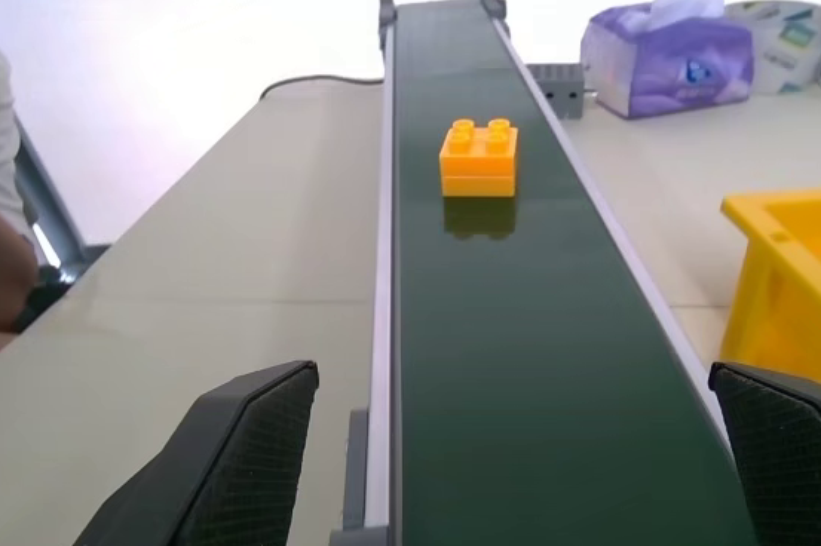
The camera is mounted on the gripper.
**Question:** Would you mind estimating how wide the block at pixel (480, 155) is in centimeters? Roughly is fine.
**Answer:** about 3 centimeters

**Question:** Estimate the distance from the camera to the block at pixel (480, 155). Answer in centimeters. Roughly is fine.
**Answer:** about 23 centimeters

